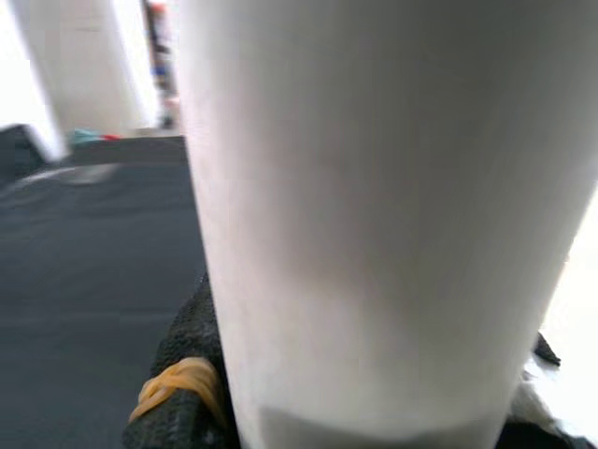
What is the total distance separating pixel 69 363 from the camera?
0.279 m

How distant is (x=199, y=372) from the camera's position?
62 millimetres

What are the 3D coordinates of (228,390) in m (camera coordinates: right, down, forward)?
(-0.013, 0.029, 0.064)

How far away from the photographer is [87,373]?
0.886 feet

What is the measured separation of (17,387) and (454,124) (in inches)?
13.15

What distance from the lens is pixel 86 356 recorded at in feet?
0.932

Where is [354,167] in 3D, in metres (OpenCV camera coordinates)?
(0.006, -0.006, 0.043)

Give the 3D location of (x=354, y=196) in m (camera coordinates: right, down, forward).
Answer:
(0.006, -0.003, 0.044)

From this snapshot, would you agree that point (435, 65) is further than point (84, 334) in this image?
No

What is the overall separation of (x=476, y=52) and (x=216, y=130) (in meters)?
0.031

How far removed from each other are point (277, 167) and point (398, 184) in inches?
0.57

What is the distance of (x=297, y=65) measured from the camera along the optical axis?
1.58 inches

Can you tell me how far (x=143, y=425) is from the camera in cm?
5.6

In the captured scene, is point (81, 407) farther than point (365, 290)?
Yes

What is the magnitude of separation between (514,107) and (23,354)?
362 mm

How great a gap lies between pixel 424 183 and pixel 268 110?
2.0 cm

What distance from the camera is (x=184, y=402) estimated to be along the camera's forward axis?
58 millimetres

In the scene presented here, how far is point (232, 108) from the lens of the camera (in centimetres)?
4.6

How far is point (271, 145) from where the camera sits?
0.147ft

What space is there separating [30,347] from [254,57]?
1.144ft
